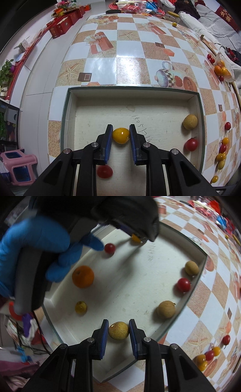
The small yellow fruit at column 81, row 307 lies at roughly 151 millimeters from the camera.
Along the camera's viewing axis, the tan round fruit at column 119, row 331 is 105 millimeters out.
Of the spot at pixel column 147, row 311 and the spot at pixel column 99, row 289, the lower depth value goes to the spot at pixel column 147, row 311.
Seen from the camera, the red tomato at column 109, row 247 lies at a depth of 151 millimeters.
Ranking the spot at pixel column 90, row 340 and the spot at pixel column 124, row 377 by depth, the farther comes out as the spot at pixel column 124, row 377.
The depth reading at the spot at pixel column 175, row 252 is 143 millimeters.
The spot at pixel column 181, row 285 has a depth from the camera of 115 millimeters.
